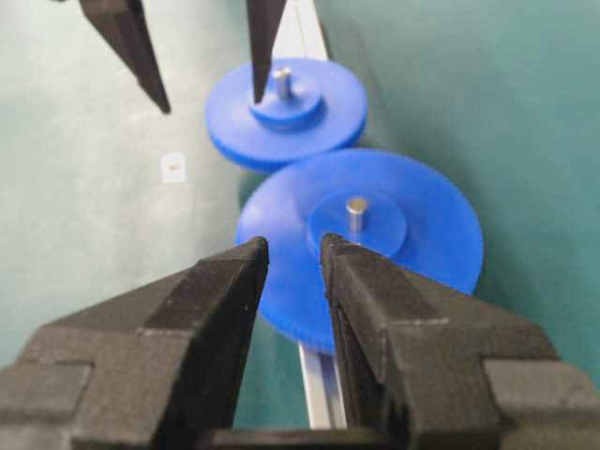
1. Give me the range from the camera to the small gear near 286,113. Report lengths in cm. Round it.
approximately 44 centimetres
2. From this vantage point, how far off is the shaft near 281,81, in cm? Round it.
approximately 43 centimetres
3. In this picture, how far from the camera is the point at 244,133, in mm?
approximately 439 millimetres
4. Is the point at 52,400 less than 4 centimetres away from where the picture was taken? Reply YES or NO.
NO
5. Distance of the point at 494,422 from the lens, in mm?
approximately 66 millimetres
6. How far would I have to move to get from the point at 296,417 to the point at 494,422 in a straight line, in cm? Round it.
approximately 31 centimetres
